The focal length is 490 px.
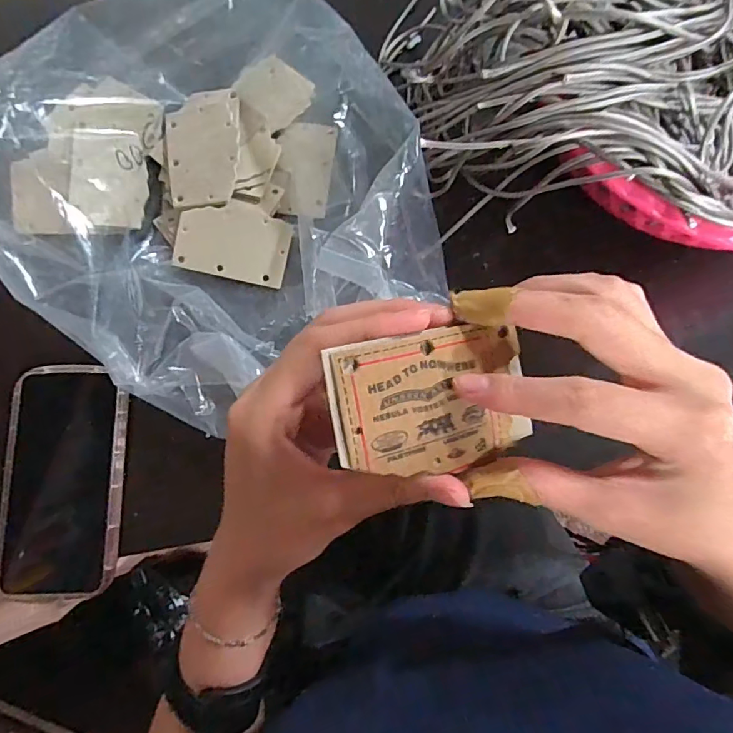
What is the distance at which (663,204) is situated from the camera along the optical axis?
0.288m

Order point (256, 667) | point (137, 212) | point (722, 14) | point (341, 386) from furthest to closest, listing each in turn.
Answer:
1. point (137, 212)
2. point (722, 14)
3. point (256, 667)
4. point (341, 386)

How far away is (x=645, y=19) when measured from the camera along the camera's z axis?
278mm

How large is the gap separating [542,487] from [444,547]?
29.2 cm

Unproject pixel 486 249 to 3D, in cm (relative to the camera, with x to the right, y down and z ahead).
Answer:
(9.9, -9.6, 40.1)

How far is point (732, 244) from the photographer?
29.0cm

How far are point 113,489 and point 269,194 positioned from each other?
24.9cm

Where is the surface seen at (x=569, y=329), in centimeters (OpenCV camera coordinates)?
(7.2, -1.3, 17.3)

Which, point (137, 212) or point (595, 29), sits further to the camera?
point (137, 212)

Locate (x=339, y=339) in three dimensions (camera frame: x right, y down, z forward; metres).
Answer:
(-0.010, -0.010, 0.177)

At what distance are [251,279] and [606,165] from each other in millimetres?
254

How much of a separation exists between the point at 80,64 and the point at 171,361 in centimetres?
25.0

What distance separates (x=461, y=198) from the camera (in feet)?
1.254

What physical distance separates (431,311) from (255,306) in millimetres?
227

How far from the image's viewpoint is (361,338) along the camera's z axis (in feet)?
0.577

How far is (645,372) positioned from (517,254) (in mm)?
251

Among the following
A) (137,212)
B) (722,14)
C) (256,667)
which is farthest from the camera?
(137,212)

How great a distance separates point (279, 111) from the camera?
397 millimetres

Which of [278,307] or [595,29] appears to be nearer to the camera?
[595,29]

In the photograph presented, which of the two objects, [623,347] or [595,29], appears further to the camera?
[595,29]

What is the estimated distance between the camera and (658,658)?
9.85 inches

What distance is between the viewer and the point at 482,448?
19.2 cm

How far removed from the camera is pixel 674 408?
0.532 feet
